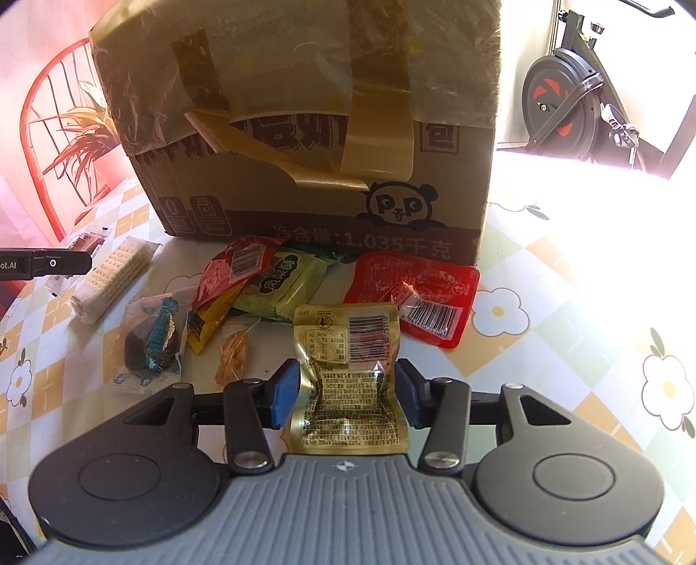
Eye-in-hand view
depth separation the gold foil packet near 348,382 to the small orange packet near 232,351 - 0.04 metres.
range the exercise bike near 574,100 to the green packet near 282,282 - 1.22 metres.
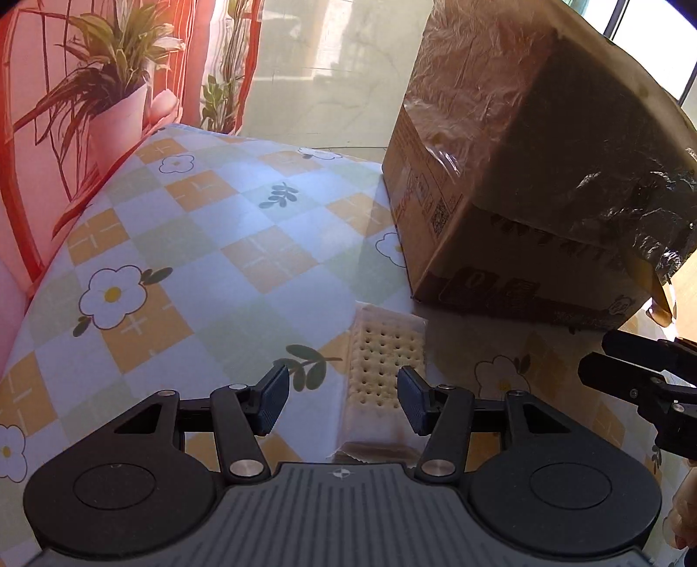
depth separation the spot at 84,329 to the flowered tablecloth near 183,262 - 0.05 metres.
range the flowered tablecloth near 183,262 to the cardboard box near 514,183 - 0.23 metres.
